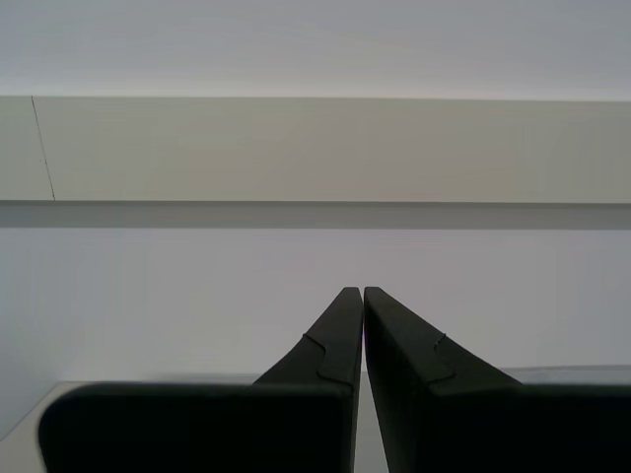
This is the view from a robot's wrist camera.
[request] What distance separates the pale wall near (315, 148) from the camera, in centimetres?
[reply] approximately 43.8cm
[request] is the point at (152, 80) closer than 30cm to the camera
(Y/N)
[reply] N
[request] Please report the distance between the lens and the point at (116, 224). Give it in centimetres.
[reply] approximately 50.6cm
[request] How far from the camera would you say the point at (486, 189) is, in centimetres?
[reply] approximately 46.9cm
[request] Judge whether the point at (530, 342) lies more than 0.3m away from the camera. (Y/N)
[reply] Y
